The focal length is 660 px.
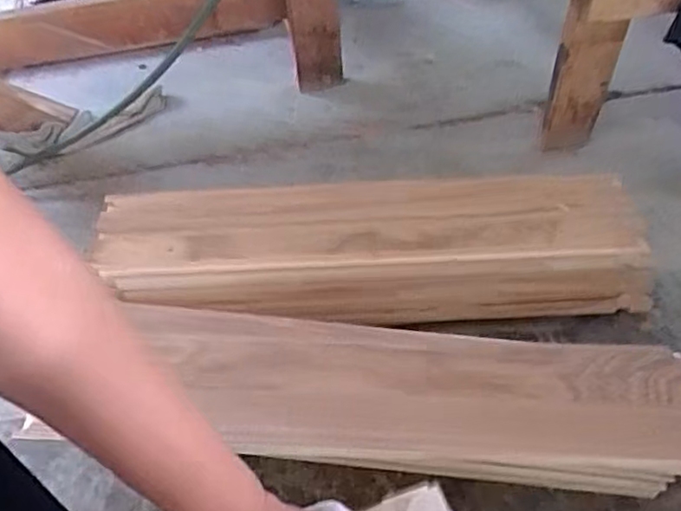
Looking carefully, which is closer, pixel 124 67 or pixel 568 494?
pixel 568 494

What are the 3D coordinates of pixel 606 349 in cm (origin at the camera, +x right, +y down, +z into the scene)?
(22.2, 7.8, 54.7)

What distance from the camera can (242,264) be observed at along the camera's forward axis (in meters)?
0.63

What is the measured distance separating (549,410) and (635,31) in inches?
24.69

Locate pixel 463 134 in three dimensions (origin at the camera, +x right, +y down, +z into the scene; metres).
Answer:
(0.170, -0.168, 0.909)

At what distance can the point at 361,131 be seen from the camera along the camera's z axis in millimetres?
915

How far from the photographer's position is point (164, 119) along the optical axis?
3.119 ft

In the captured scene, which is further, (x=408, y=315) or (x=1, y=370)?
(x=408, y=315)

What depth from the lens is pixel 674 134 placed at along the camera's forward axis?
0.88 metres

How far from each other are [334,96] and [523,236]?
16.99 inches

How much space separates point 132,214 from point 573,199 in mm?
451

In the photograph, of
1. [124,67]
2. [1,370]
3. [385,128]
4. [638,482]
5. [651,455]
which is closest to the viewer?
[1,370]

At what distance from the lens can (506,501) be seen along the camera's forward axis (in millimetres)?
579

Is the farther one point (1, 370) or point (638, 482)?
point (638, 482)

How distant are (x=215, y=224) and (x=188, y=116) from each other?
35.6 centimetres

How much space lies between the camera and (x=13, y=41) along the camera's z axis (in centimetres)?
85.0

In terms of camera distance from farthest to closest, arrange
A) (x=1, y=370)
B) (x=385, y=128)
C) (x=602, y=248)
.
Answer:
(x=385, y=128) → (x=602, y=248) → (x=1, y=370)

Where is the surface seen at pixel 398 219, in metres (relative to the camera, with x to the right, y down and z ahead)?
(0.058, -0.036, 0.653)

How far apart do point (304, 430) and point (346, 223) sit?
0.718ft

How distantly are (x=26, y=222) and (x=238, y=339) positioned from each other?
12.33 inches

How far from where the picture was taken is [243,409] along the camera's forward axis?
53.1 cm

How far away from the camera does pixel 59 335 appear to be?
0.916 ft

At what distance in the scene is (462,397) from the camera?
528mm
